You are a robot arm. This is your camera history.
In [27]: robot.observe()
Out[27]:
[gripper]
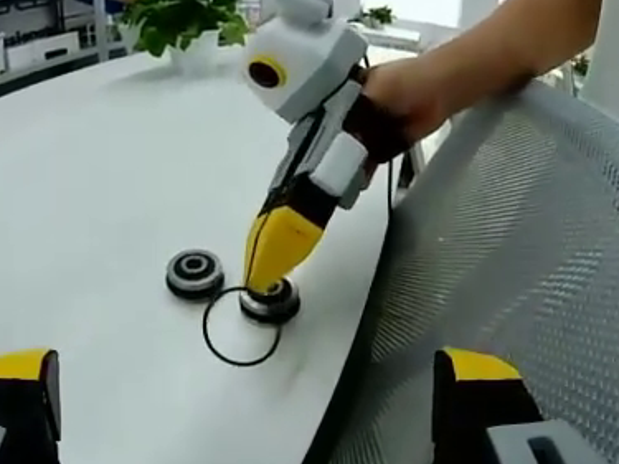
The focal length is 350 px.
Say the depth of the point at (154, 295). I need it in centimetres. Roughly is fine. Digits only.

24

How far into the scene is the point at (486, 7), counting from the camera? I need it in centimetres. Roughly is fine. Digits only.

405

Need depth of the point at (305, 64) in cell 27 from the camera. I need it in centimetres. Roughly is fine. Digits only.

19

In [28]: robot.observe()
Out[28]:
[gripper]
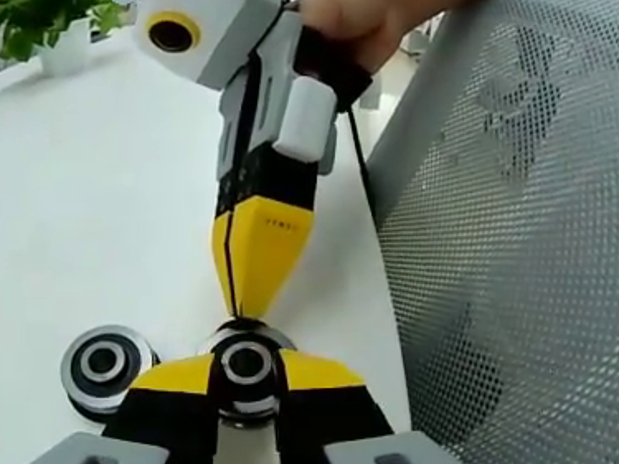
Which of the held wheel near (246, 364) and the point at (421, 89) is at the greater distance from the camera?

point at (421, 89)

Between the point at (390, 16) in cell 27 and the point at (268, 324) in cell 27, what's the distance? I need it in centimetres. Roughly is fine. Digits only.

481

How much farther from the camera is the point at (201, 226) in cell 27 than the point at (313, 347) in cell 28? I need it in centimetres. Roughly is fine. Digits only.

16

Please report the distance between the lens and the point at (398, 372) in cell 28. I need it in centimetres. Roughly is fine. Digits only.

15

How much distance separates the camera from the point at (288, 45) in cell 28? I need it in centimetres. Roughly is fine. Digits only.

13

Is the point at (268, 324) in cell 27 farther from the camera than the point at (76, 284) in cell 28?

yes

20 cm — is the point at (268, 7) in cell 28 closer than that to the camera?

yes

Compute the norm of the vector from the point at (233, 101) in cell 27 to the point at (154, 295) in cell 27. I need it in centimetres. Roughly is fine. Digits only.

52

